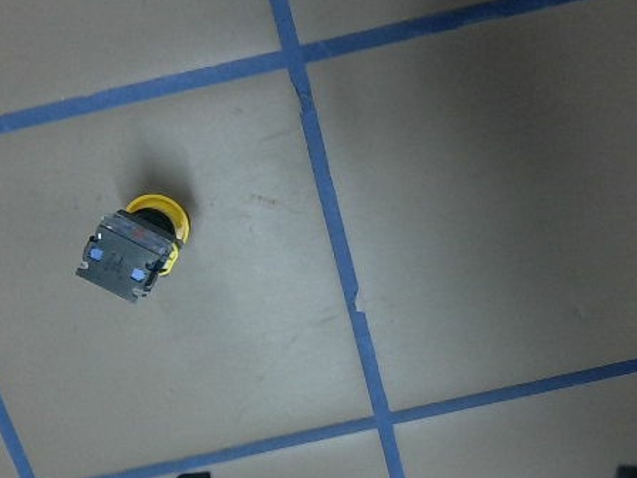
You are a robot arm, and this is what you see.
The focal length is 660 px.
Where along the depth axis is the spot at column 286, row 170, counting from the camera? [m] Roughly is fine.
The estimated depth of the spot at column 286, row 170 from the camera is 0.33 m.
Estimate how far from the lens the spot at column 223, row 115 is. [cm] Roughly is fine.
The depth of the spot at column 223, row 115 is 32 cm.
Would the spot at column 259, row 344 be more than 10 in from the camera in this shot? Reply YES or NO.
YES
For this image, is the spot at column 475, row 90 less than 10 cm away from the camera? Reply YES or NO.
NO
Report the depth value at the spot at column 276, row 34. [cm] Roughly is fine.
The spot at column 276, row 34 lies at roughly 31 cm from the camera.
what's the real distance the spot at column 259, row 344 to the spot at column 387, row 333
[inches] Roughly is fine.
Measured point to point, the spot at column 259, row 344 and the spot at column 387, row 333 are 3 in apart.
